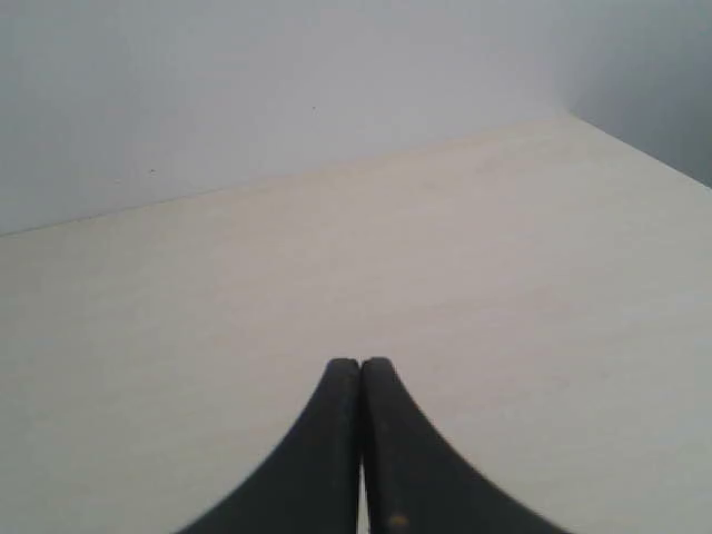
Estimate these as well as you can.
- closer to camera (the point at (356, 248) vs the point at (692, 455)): the point at (692, 455)
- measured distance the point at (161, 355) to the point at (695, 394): 38.1cm
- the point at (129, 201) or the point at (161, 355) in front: the point at (161, 355)
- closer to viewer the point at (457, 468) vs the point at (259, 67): the point at (457, 468)
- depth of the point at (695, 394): 34.5cm
